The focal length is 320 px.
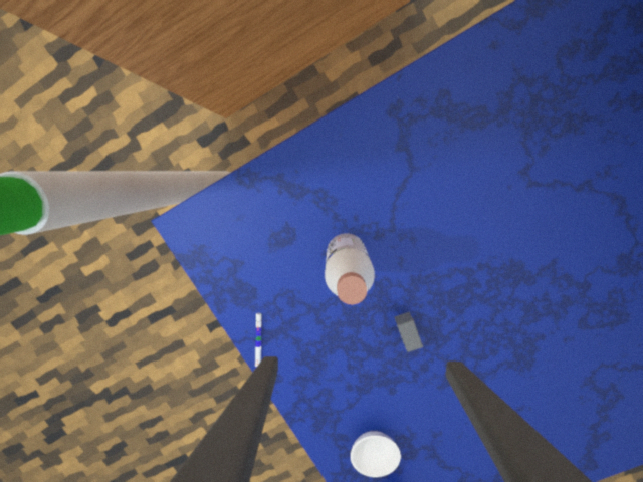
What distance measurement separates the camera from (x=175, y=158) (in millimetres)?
1335

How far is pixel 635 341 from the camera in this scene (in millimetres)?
481

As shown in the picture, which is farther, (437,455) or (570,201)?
(437,455)

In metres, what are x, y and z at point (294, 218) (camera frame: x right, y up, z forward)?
(-0.039, 0.033, 0.461)

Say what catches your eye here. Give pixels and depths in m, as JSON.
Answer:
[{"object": "block", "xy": [408, 331], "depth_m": 0.460}, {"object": "pen", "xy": [258, 339], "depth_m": 0.495}, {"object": "bowl", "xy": [375, 454], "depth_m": 0.537}, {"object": "bottle", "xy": [349, 268], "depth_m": 0.336}]

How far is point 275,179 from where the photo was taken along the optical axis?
17.71 inches

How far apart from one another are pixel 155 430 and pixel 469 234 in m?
1.865

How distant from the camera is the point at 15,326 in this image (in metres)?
1.535

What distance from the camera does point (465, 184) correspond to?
17.37 inches

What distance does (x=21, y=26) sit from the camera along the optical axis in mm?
1249

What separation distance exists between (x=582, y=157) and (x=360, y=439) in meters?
0.522

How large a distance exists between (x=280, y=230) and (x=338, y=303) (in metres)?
0.141

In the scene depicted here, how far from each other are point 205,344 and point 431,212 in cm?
138.7

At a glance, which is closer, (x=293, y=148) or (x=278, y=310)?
(x=293, y=148)

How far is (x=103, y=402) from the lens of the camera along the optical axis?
1.608 metres

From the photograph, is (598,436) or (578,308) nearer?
(578,308)

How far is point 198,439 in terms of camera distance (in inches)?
64.33

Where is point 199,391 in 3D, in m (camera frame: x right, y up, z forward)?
(-0.603, -0.742, 1.572)
